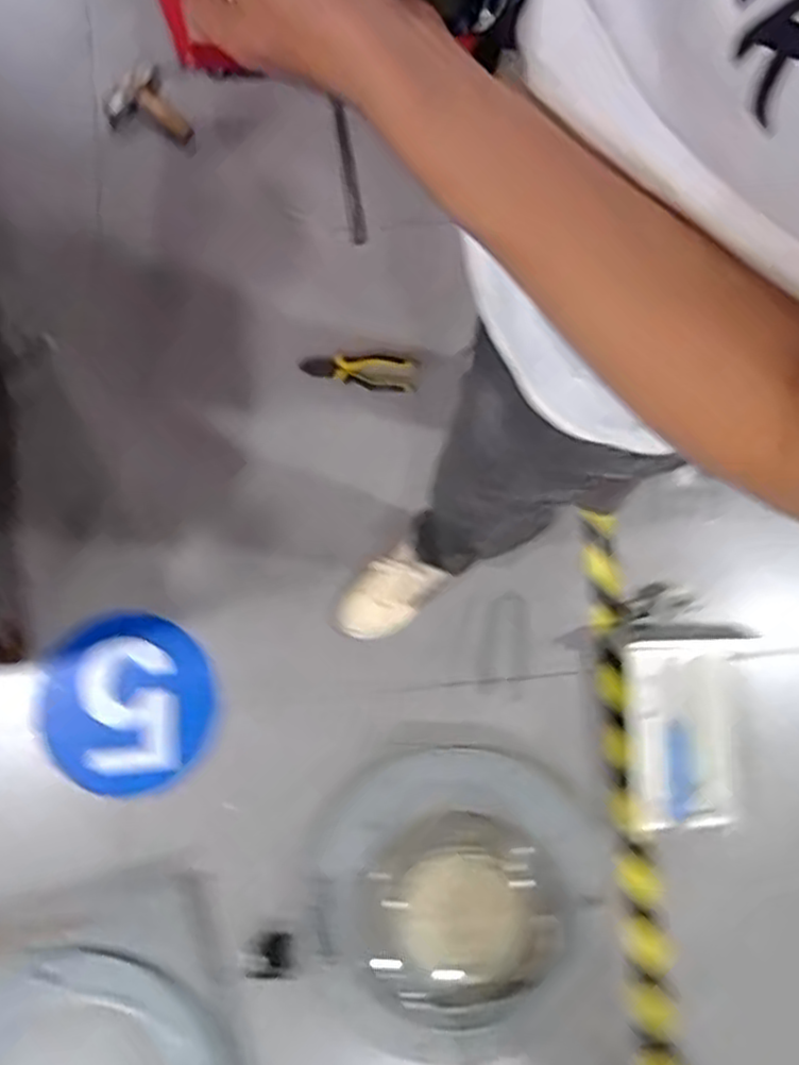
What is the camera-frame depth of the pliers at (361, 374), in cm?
138.8
